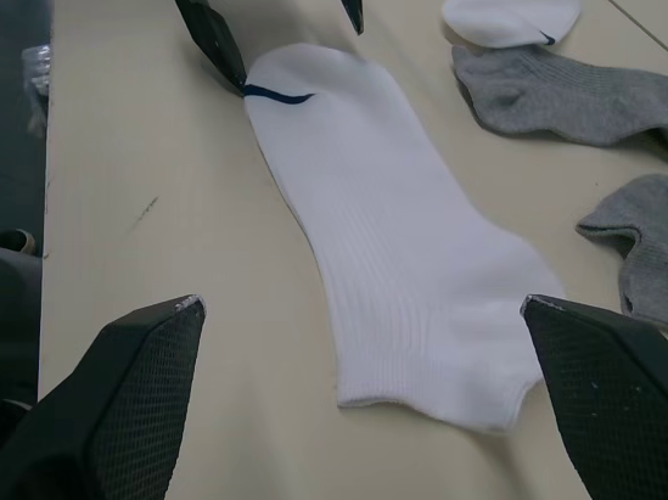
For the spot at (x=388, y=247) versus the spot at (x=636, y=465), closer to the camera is the spot at (x=636, y=465).
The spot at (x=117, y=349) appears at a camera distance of 7 cm.
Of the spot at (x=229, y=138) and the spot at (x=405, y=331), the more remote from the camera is the spot at (x=229, y=138).
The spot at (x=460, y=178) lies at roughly 24 cm from the camera.
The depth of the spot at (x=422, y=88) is 28 cm.
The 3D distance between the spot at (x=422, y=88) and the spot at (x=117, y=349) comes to 26 cm.
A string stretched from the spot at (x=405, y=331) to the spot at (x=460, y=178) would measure 9 cm.
